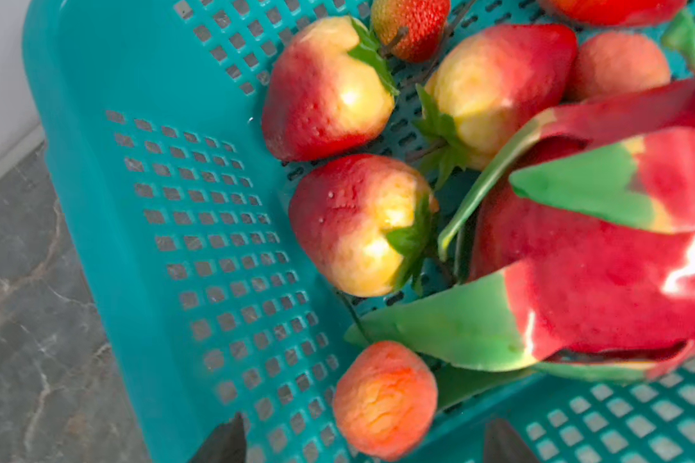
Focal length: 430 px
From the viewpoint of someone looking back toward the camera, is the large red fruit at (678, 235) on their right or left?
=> left
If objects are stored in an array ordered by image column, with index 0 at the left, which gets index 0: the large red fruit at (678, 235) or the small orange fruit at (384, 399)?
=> the small orange fruit
